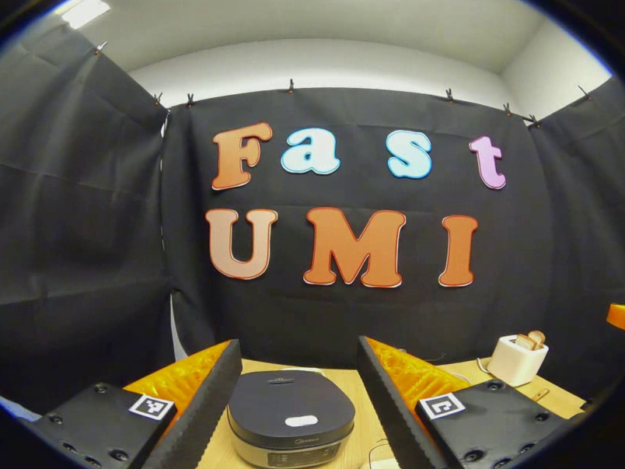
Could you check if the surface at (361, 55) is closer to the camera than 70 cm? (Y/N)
N.
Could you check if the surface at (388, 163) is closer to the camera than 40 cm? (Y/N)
N.
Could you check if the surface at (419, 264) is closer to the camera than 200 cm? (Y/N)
Y.
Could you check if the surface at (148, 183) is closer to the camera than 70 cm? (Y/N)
N.
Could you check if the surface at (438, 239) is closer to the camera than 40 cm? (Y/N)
N.
